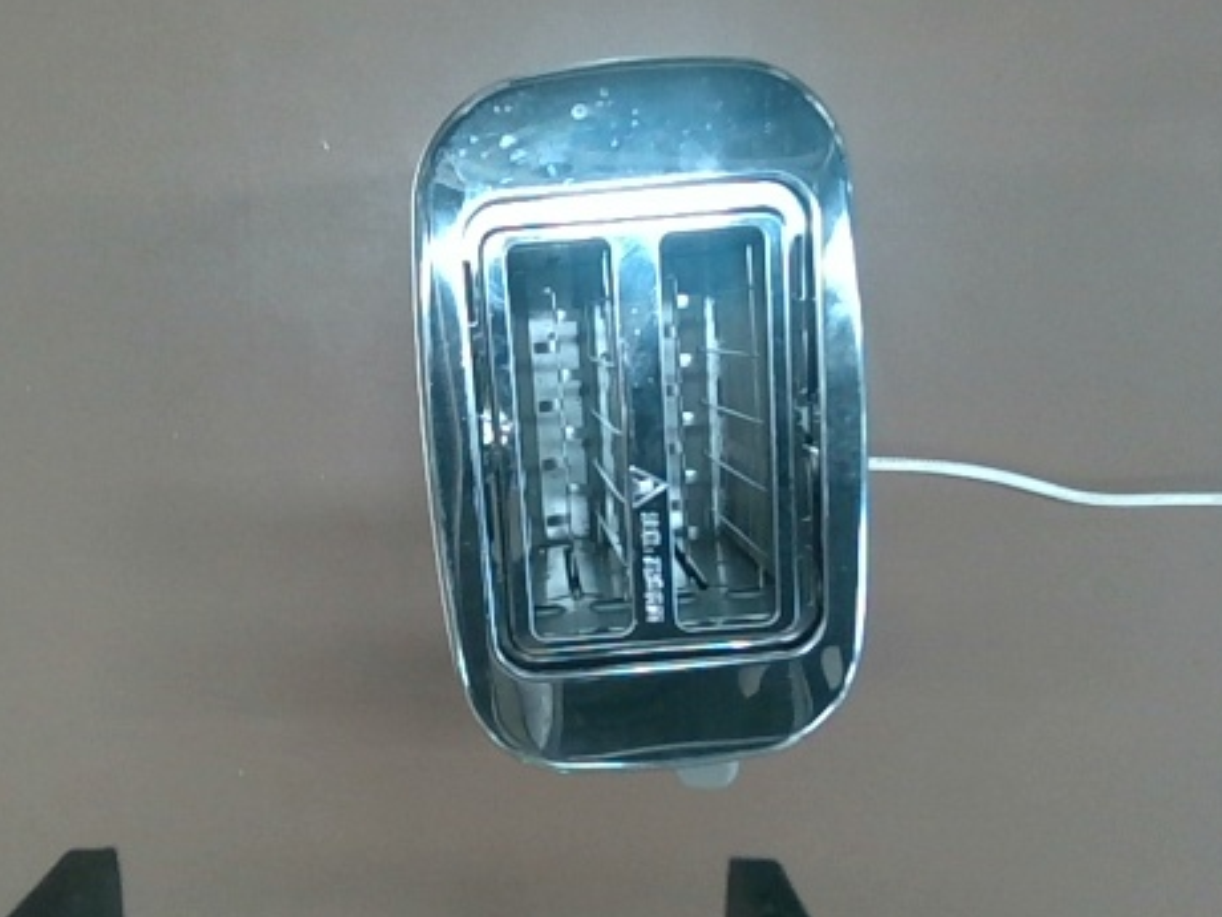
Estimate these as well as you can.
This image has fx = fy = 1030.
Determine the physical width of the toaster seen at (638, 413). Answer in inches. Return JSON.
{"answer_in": 6}
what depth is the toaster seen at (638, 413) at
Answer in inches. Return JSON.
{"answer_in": 14}
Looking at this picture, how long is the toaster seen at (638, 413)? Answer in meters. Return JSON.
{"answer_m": 0.25}
